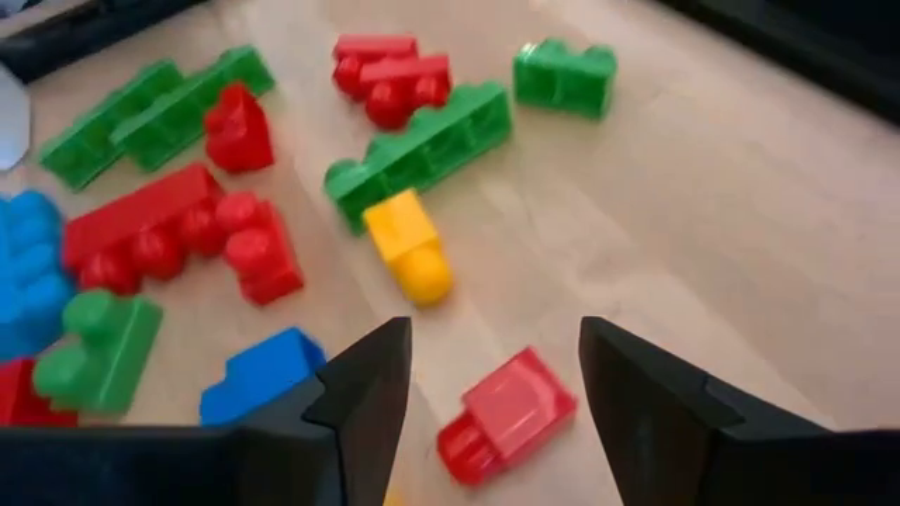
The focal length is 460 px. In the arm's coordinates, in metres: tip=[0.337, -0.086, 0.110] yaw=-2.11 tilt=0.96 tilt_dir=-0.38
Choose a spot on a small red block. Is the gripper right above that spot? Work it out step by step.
Small red block: pixel (506, 412)
Where the gripper would land: (528, 417)
Error right in the picture ≈ -0.008 m
Error up in the picture ≈ 0.002 m
Picture right, in the arm's axes = (cos(yaw), sin(yaw)) = (cos(-2.11), sin(-2.11)) = (-0.513, -0.858)
Picture up, in the arm's axes = (-sin(yaw), cos(yaw)) = (0.858, -0.513)
Move = error right × picture right + error up × picture up = -0.008 × (-0.513, -0.858) + 0.002 × (0.858, -0.513) = (0.006, 0.006) m
New position = tip + move = (0.337, -0.086) + (0.006, 0.006) = (0.343, -0.080) m
Length of the move = √(0.006² + 0.006²) = 0.008 m
Lined up (within 0.02 m)? 0.008 < 0.02, so yes
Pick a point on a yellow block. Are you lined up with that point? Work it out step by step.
Yellow block: pixel (409, 245)
Where the gripper would land: (528, 417)
Error right in the picture ≈ -0.052 m
Error up in the picture ≈ 0.088 m
Picture right, in the arm's axes = (cos(yaw), sin(yaw)) = (cos(-2.11), sin(-2.11)) = (-0.513, -0.858)
Picture up, in the arm's axes = (-sin(yaw), cos(yaw)) = (0.858, -0.513)
Move = error right × picture right + error up × picture up = -0.052 × (-0.513, -0.858) + 0.088 × (0.858, -0.513) = (0.102, -0.001) m
New position = tip + move = (0.337, -0.086) + (0.102, -0.001) = (0.439, -0.087) m
Length of the move = √(0.102² + (-0.001)²) = 0.102 m
Lined up (within 0.02 m)? 0.102 ≥ 0.02, so no
